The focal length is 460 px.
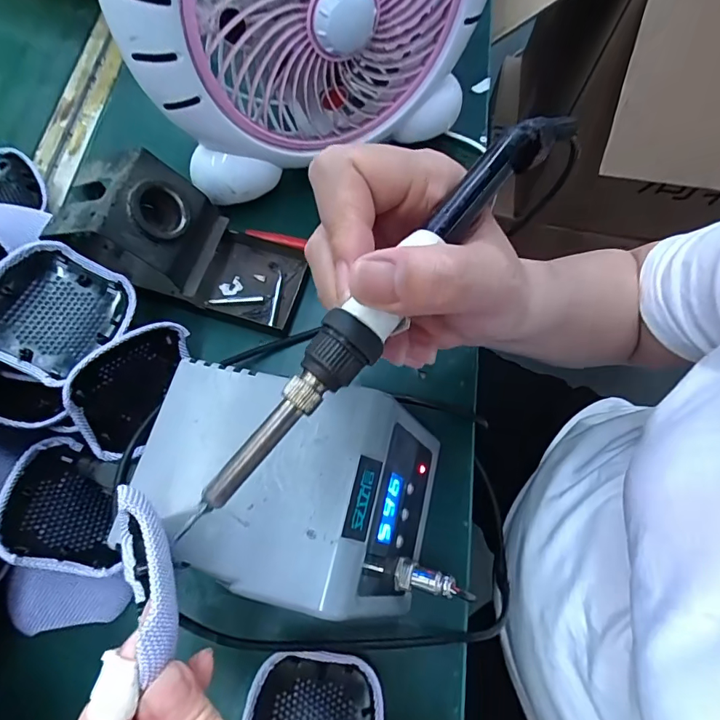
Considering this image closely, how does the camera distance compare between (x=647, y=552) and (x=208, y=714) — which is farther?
(x=647, y=552)

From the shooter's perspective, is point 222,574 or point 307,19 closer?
point 222,574

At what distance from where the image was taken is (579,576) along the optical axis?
1.102 ft

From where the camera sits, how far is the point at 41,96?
44.6cm

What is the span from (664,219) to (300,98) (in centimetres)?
64.0

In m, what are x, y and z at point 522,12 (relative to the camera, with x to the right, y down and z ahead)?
(0.170, -0.363, 0.482)

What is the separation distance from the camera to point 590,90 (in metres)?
0.546

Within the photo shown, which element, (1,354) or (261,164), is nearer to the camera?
(1,354)

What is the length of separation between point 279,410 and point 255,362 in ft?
0.641

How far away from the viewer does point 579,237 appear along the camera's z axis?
2.619 feet

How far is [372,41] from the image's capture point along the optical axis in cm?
31.3

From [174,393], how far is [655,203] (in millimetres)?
749

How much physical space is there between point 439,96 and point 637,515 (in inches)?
13.72

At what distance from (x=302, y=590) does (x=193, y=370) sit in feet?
0.429

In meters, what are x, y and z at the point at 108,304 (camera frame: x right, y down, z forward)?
(-0.165, -0.036, 0.303)

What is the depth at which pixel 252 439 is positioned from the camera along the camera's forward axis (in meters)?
0.151

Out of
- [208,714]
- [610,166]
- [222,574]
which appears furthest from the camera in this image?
[610,166]

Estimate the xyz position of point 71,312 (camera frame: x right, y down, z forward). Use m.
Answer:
(-0.185, -0.030, 0.297)

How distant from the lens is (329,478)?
0.756ft

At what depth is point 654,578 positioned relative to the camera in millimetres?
231

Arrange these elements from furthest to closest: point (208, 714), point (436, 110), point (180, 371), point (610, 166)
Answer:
1. point (610, 166)
2. point (436, 110)
3. point (180, 371)
4. point (208, 714)

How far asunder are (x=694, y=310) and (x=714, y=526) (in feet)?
0.460

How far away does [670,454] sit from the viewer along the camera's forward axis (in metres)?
0.248
